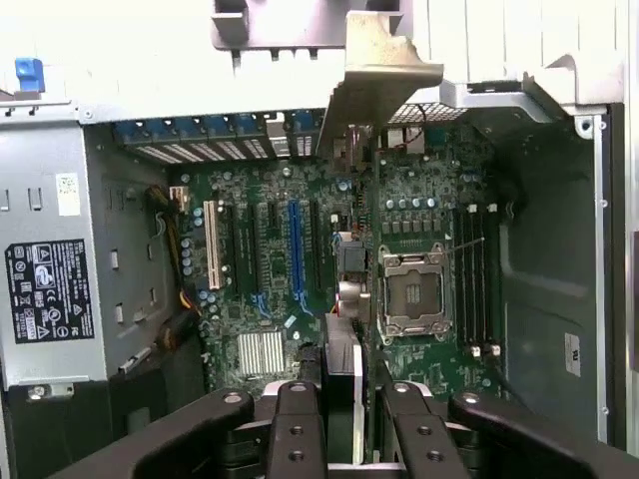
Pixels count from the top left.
the CPU socket breadth	2.5 inches
the CPU socket near (415, 276)–the motherboard near (278, 234) distance	5.7 inches
